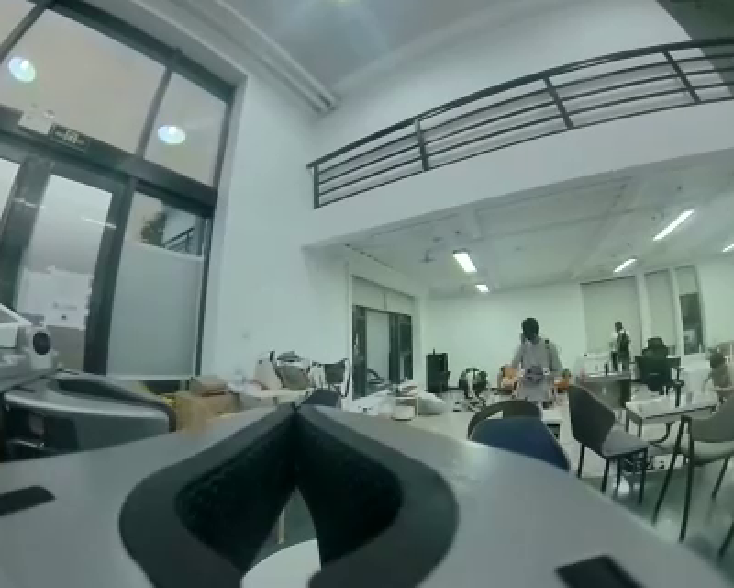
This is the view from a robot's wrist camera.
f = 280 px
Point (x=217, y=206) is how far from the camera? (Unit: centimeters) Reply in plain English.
The camera is separated from point (x=217, y=206) by 294.0 cm.

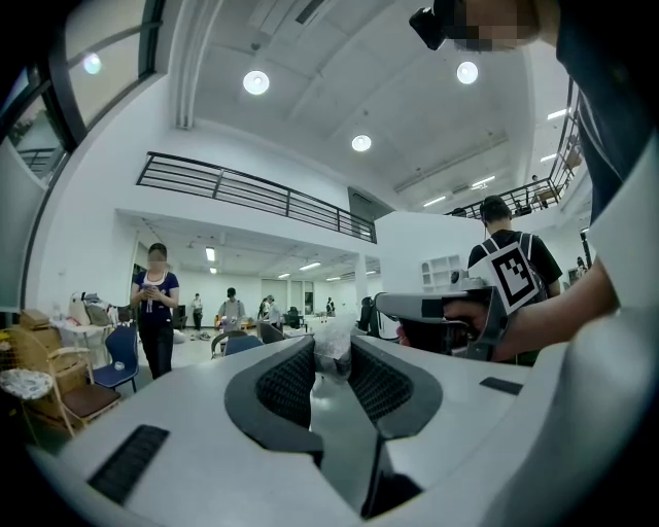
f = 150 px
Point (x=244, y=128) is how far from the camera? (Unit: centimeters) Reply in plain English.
The camera is separated from point (x=244, y=128) by 313.0 cm.

